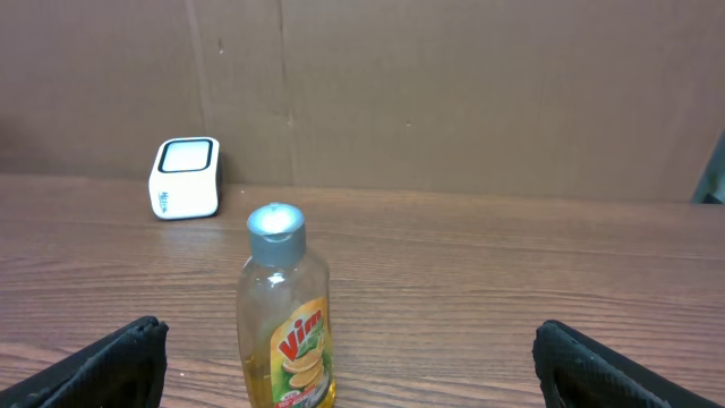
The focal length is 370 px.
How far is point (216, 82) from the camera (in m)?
0.58
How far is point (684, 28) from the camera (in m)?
0.49
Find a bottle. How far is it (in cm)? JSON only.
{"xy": [283, 294], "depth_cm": 20.4}
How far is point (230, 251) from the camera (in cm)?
45.9
